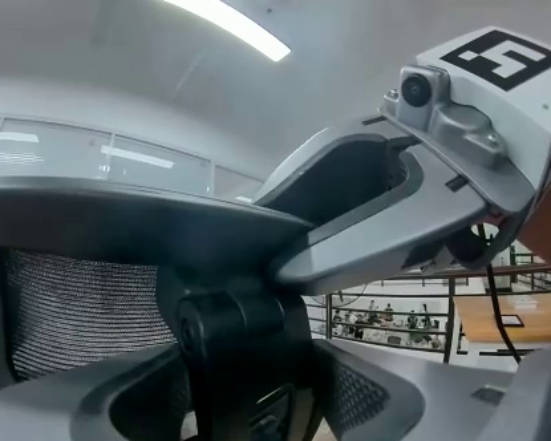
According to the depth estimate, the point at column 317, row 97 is 2.4 m from the camera.
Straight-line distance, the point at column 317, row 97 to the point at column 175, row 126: 1.8 m.
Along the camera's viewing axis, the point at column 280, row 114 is 2.8 m out.
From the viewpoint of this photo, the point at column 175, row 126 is 1.9 m away.
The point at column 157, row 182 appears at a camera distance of 1.7 m.
